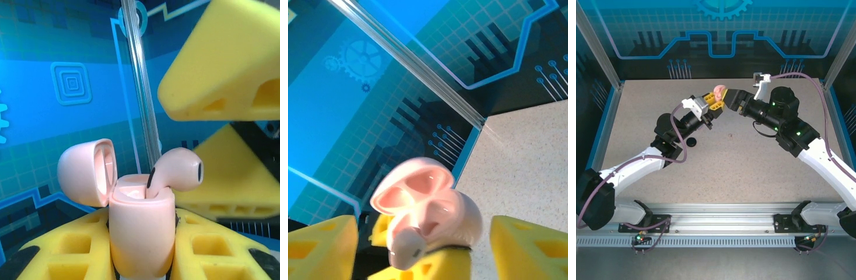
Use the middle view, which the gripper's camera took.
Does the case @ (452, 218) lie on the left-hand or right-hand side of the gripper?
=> Right.
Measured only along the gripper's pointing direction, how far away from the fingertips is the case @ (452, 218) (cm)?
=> 0.7 cm.
